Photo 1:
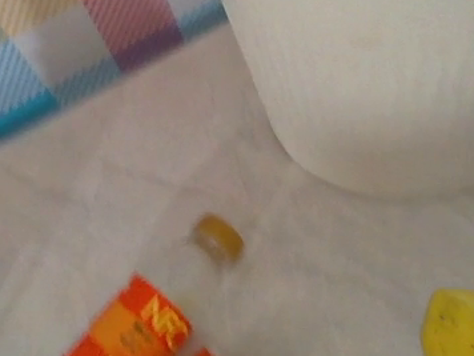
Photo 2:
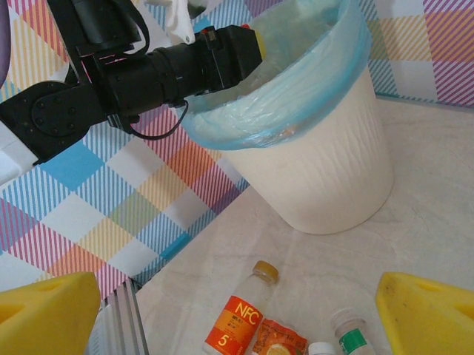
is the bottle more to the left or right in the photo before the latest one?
left
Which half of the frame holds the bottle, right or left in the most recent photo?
right
